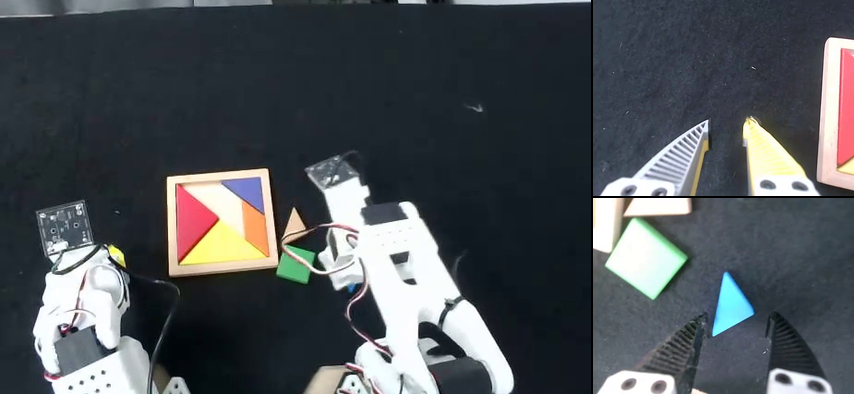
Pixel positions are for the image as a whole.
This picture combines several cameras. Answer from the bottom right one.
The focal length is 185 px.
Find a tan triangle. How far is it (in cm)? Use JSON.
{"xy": [658, 206], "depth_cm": 10.3}
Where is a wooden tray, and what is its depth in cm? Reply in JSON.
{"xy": [605, 226], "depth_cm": 11.1}
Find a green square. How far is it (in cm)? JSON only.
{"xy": [645, 259], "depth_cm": 11.7}
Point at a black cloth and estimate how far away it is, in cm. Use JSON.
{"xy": [805, 247], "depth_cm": 12.3}
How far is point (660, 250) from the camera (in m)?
0.11
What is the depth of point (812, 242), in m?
0.12
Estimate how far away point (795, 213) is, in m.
0.12
